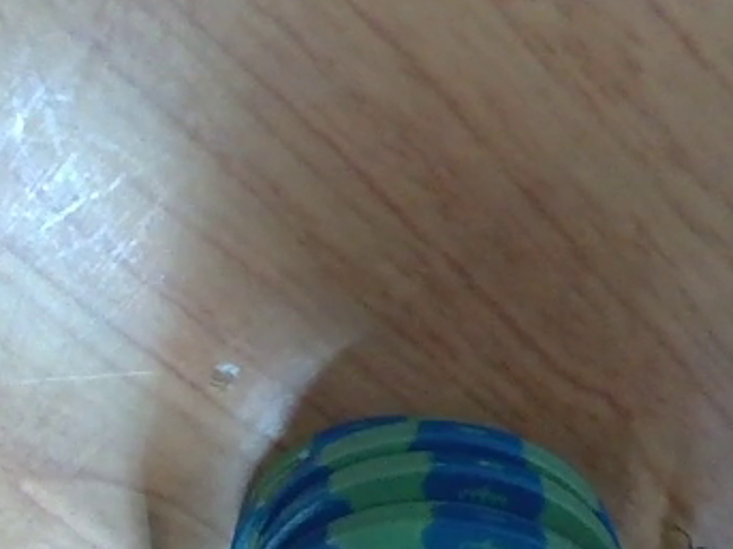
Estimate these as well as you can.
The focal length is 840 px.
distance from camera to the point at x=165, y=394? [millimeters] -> 91 mm
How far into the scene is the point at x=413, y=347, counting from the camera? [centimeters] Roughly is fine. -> 9 cm
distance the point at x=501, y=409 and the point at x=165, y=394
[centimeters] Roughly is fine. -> 4 cm
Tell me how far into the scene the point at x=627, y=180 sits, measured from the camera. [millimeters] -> 77 mm
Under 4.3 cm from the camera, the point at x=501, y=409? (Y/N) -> N
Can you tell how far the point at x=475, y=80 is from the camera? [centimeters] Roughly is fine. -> 8 cm
